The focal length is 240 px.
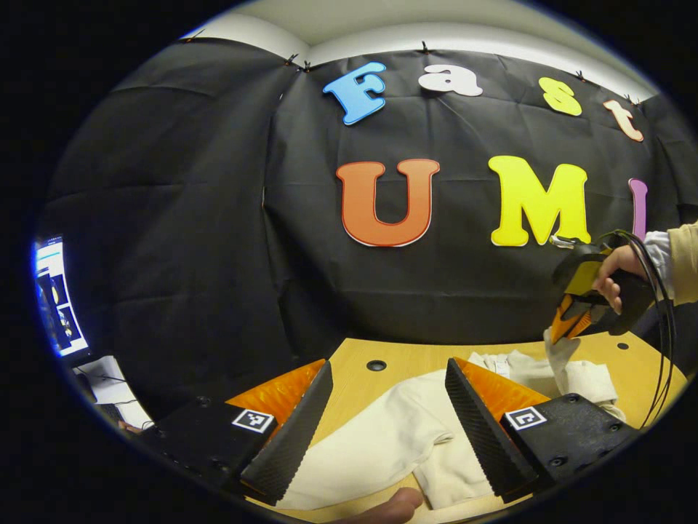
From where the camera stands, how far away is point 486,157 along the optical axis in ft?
1.690

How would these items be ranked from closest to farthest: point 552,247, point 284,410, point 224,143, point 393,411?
point 284,410 → point 393,411 → point 552,247 → point 224,143

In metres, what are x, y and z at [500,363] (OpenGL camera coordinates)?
(0.381, -0.304, -0.455)

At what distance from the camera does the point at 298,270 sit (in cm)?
78.5

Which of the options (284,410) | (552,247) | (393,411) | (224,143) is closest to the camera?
(284,410)

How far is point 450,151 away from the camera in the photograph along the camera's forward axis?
564 mm

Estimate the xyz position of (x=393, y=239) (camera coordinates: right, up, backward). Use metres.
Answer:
(0.127, 0.073, -0.656)

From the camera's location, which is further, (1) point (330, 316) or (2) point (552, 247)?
(1) point (330, 316)

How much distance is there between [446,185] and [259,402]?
66.8cm

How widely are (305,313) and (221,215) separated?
1.555 feet

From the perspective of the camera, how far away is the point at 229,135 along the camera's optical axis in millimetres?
610

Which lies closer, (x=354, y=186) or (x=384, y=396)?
(x=384, y=396)

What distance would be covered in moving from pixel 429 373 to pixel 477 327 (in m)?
0.232

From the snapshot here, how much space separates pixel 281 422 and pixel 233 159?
0.821 m

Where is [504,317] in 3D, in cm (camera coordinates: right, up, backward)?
(44.4, -18.5, -54.4)

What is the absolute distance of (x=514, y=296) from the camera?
52.7cm

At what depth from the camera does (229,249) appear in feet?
2.228

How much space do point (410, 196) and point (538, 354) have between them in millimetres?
650

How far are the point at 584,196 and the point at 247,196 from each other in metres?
1.067

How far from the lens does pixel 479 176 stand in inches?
20.94

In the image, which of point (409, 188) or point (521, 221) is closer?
point (521, 221)

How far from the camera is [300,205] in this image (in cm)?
71.7

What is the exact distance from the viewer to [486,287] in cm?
56.2
